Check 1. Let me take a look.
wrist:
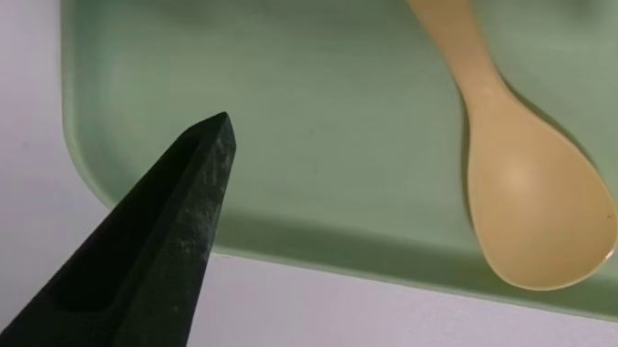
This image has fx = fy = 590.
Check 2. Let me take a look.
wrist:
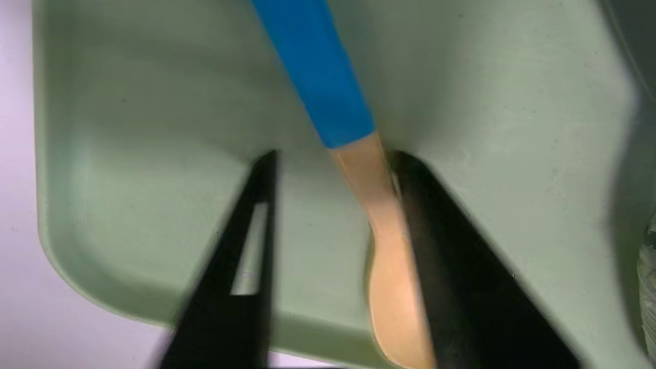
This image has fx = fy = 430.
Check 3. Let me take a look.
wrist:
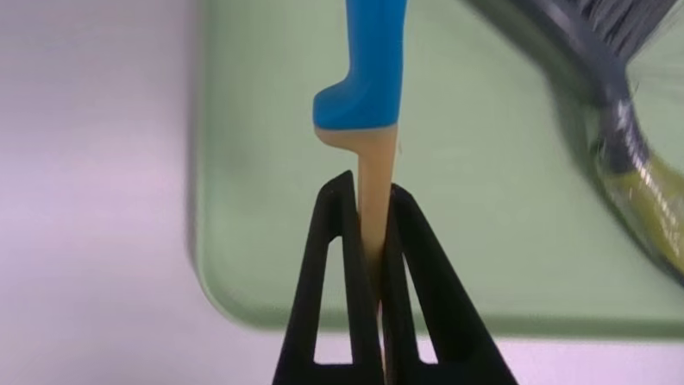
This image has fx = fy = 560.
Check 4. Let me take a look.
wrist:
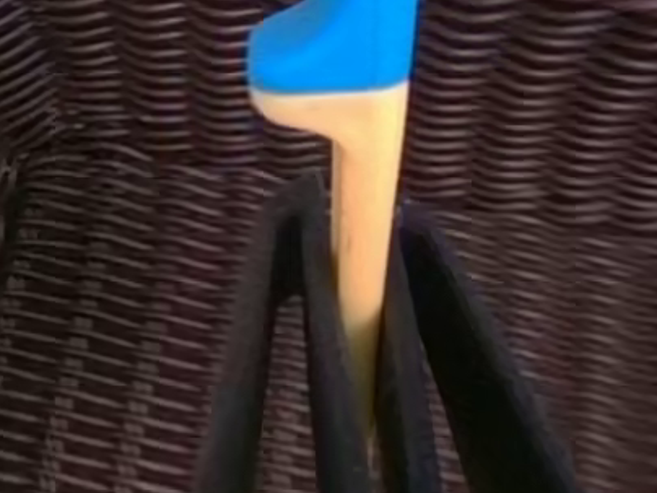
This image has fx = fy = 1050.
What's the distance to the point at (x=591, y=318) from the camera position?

12.3 in

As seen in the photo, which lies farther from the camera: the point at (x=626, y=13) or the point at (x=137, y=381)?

The point at (x=137, y=381)

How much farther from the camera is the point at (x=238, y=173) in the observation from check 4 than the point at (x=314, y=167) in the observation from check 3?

2.7 in

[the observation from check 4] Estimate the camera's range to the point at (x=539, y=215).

12.6 in

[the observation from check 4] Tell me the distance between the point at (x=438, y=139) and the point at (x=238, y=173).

2.5 in

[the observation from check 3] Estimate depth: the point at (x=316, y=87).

9.5 in

